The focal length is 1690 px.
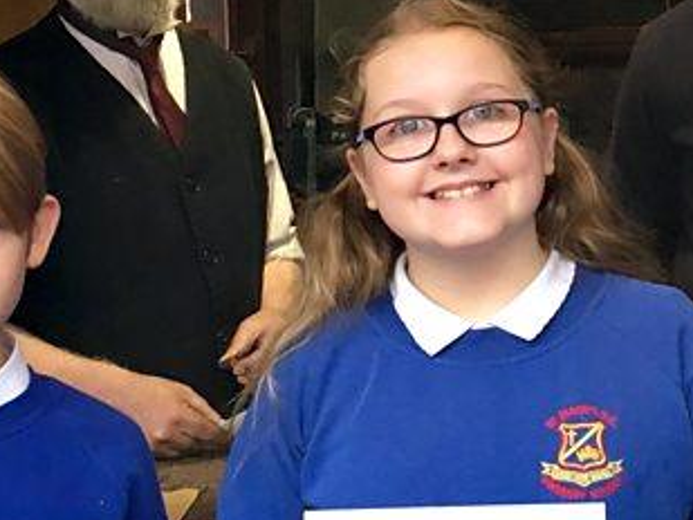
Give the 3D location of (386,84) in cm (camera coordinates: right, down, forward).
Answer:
(4, -16, 152)

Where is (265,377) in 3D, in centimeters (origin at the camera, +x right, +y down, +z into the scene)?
(-7, 11, 157)

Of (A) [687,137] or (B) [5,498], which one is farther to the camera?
(A) [687,137]

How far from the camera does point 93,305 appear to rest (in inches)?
99.5

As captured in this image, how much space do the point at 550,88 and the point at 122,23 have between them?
3.89ft

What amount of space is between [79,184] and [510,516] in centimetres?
134

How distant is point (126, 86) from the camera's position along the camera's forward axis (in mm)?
2629

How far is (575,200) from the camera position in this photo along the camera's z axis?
1.59 metres

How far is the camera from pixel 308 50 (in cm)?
757

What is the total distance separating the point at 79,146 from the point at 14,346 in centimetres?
102

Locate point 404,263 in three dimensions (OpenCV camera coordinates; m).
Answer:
(0.05, 0.00, 1.56)

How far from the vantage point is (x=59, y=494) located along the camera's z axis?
1.50m

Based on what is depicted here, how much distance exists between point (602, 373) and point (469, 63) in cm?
30

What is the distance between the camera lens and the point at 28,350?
7.28 feet

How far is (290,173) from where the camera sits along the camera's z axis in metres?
7.10

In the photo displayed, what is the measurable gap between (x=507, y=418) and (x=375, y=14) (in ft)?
1.41

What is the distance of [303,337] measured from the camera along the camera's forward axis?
158 cm

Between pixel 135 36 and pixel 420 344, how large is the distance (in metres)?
1.28

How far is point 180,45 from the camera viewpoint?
2.76 metres
